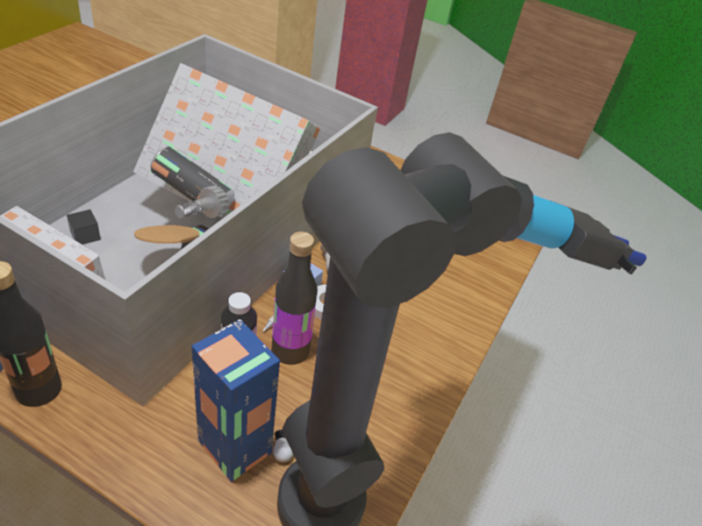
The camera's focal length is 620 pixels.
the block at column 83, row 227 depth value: 1.055 meters
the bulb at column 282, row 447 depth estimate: 0.824 meters
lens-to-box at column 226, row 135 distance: 1.042 meters
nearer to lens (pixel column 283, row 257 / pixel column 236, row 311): Pixel column 236, row 311
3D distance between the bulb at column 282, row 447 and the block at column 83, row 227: 0.525 meters
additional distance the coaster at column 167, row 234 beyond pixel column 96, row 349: 0.151 meters
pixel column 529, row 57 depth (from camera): 2.589 meters
